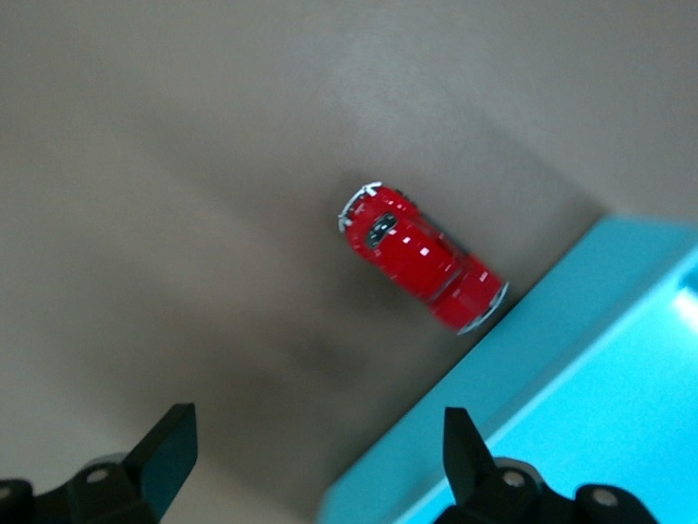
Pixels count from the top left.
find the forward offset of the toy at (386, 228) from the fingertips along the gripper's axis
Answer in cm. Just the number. 8.6
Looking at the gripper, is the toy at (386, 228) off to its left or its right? right
